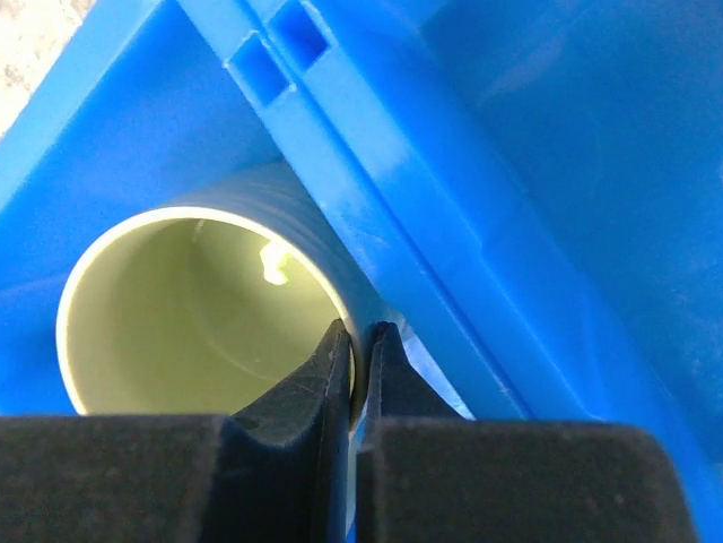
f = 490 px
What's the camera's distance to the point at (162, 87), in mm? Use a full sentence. Measured from the camera, the point at (162, 87) is 126 mm away.
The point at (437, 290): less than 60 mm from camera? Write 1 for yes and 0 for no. 0
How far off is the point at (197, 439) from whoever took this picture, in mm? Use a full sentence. Along the camera's viewing axis, the point at (197, 439) is 33 mm out.
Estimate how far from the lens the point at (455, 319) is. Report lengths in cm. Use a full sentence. From the viewpoint of this photo, the point at (455, 319) is 9.0 cm away.
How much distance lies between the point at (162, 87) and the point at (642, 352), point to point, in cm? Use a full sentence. The point at (642, 352) lies at a distance from the point at (162, 87) of about 18.5 cm.
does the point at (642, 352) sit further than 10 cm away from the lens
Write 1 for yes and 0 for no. 1
